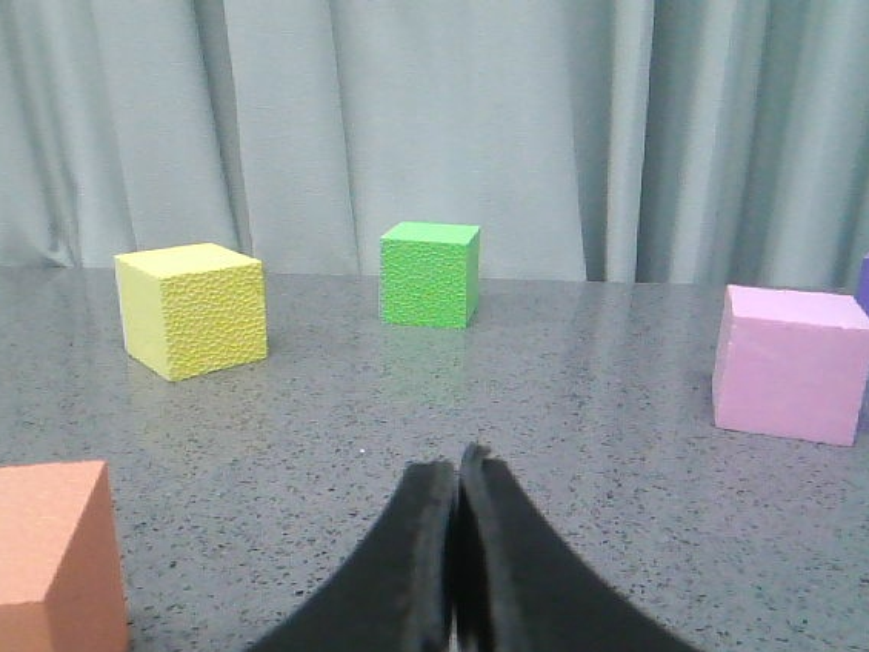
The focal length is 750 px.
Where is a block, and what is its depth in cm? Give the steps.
Position in the image: (193, 300)
Edge pixels: (123, 320), (263, 302)
Apparent span = sqrt((263 - 123)**2 + (320 - 302)**2) = 141 px
True span ~ 8.2 cm
Depth = focal length * true span / apparent span = 750 * 8.2 / 141 = 43.6 cm
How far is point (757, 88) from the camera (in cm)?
61.9
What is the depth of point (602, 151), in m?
0.633
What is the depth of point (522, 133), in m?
0.614
